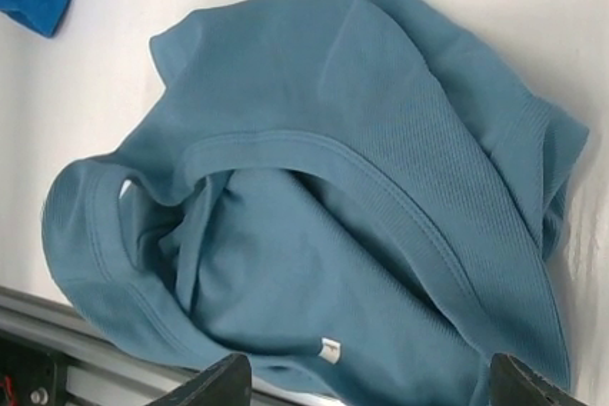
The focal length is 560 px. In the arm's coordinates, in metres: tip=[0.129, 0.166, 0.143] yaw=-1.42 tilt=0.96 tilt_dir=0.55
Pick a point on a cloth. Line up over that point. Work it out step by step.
Cloth: pixel (343, 176)
Where the gripper would land: (492, 331)
Error right in the picture ≈ -0.063 m
Error up in the picture ≈ 0.068 m
Picture right, in the arm's axes = (cos(yaw), sin(yaw)) = (cos(-1.42), sin(-1.42)) = (0.150, -0.989)
Picture up, in the arm's axes = (-sin(yaw), cos(yaw)) = (0.989, 0.150)
Move = error right * picture right + error up * picture up = -0.063 * (0.150, -0.989) + 0.068 * (0.989, 0.150) = (0.058, 0.073) m
Goal = tip + move = (0.129, 0.166) + (0.058, 0.073) = (0.187, 0.239) m
Length of the move = sqrt(0.058^2 + 0.073^2) = 0.093 m
Already lined up (within 0.02 m)? 0.093 >= 0.02, so no
